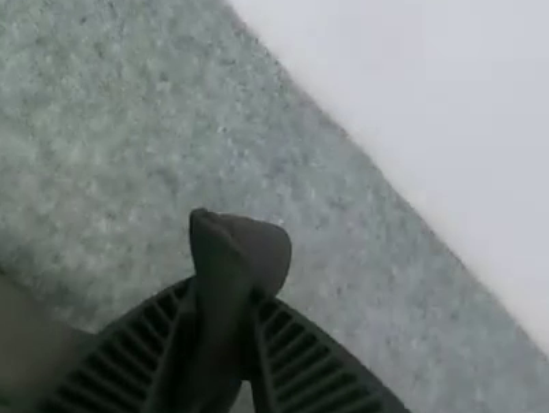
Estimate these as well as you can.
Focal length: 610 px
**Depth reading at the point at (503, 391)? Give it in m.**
Roughly 0.356 meters from the viewpoint.

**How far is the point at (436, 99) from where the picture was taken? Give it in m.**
Depth: 0.299 meters.

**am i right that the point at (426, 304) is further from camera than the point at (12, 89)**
Yes

